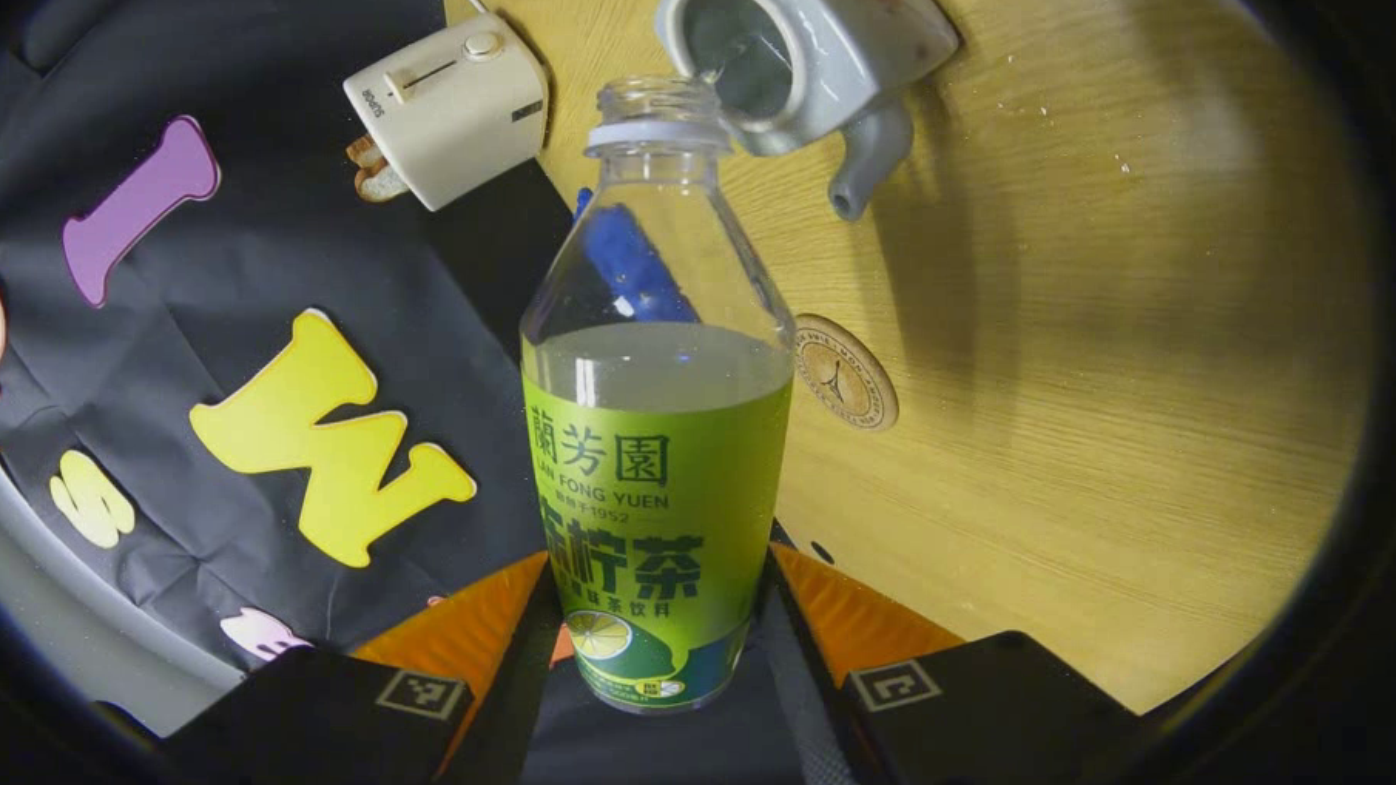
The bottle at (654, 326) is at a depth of 8.5 cm.
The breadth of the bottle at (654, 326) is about 5.1 cm.
